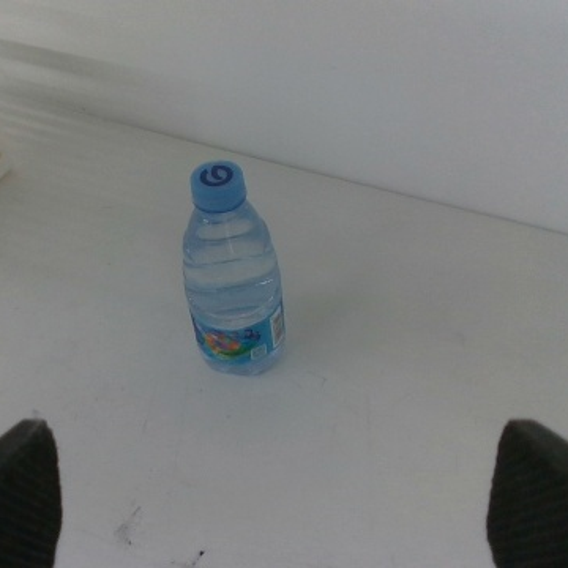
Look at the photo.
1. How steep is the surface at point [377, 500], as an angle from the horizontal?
~0 degrees
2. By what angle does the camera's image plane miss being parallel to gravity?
~47 degrees
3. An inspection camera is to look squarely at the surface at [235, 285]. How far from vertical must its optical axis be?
~81 degrees
